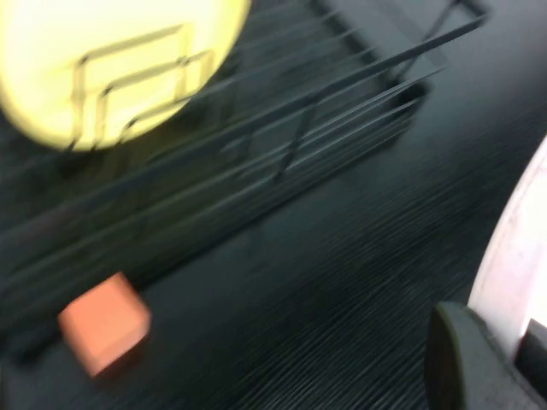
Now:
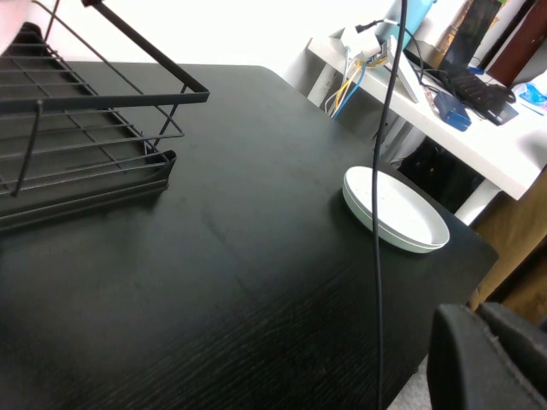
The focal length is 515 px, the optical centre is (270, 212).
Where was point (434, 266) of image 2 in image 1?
out of view
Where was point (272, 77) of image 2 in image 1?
out of view
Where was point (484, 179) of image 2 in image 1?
out of view
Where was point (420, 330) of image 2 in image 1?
out of view
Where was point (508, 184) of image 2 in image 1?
out of view
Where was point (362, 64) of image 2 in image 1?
out of view
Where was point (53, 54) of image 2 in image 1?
out of view
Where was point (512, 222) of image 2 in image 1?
out of view
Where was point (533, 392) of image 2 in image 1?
on the gripper
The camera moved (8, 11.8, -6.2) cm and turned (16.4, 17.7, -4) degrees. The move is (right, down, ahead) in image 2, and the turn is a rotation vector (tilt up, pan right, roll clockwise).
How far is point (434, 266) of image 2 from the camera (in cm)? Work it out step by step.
In image 1: out of view, so can't triangulate
Depth ≈ 78.4 cm
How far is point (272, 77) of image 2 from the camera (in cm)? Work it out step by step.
In image 1: out of view, so can't triangulate
Depth ≈ 115.6 cm
